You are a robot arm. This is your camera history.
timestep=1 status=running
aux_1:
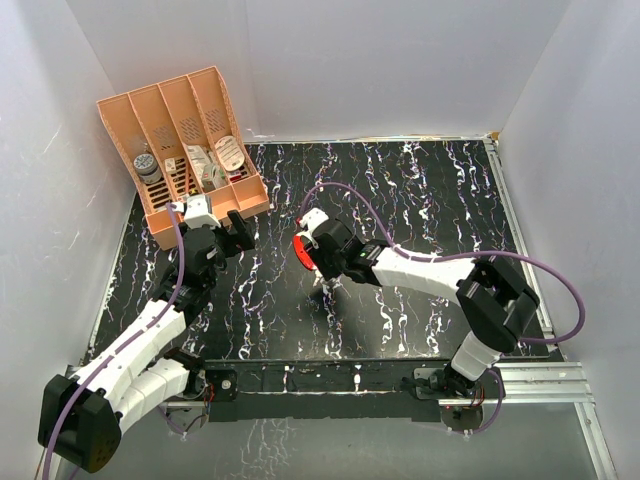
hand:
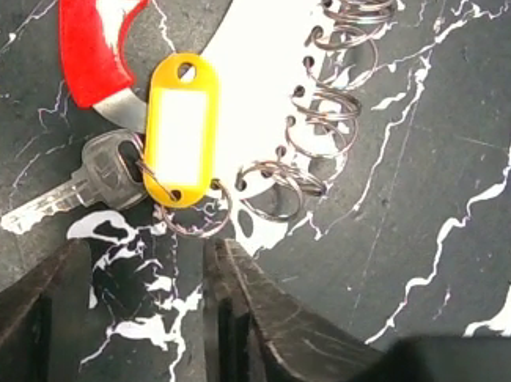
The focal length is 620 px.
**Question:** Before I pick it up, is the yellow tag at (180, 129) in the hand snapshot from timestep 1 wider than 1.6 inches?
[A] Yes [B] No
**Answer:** [B] No

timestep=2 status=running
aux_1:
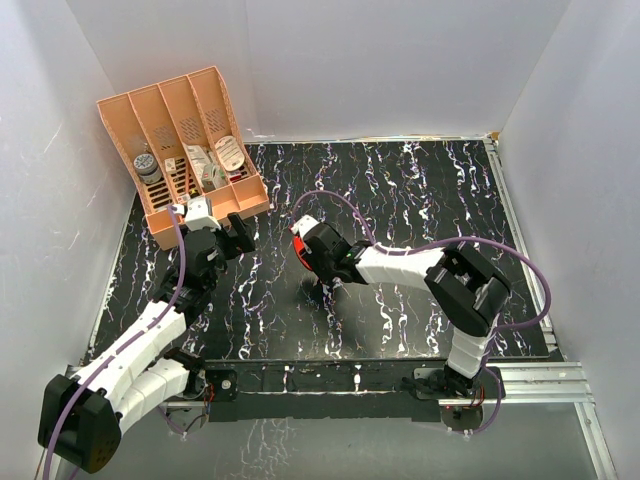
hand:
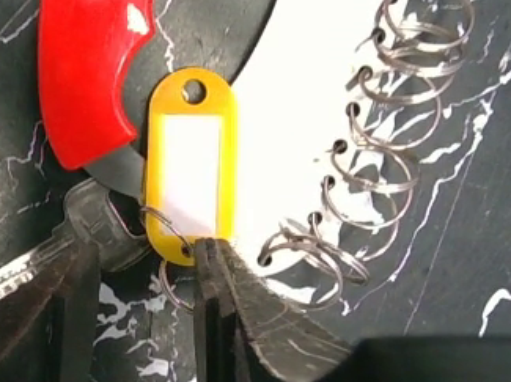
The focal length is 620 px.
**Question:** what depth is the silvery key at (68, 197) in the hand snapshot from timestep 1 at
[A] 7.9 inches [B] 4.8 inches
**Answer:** [A] 7.9 inches

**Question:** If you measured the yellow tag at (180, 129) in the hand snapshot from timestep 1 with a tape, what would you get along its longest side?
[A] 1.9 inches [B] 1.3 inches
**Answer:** [A] 1.9 inches

